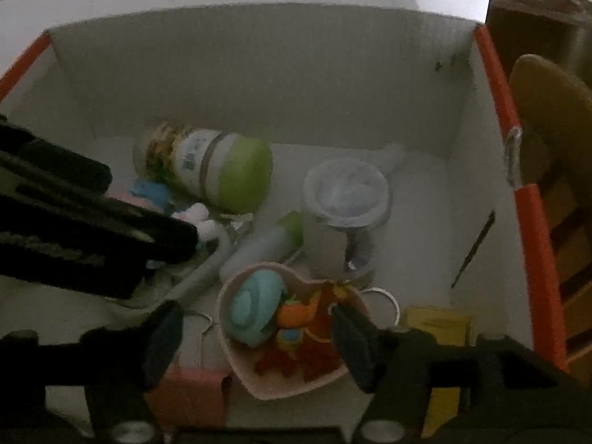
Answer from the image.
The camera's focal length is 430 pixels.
[request] Fingers open to 3cm. Is the teal toy too wide for them?
[reply] No.
[request] where is the pink heart-shaped dish near [286, 376] relative to the teal toy near [255, 299] in camera left/right, up/down, forward/back terms? Use cm.
[reply] Right by 1.4cm, then down by 3.3cm, then back by 0.6cm.
